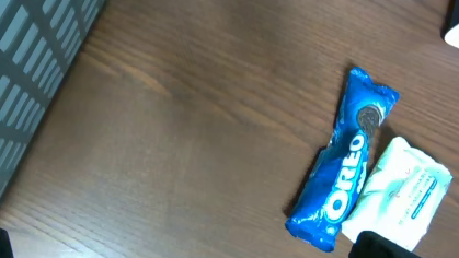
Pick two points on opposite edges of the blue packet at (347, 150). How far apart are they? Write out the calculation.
True span ~ 18.0 cm
Edge pixels: (308, 242), (376, 84)
Apparent span = sqrt((376 - 308)**2 + (242 - 84)**2) = 172 px
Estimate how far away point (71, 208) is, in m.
0.353
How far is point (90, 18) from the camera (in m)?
0.354
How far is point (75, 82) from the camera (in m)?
0.373
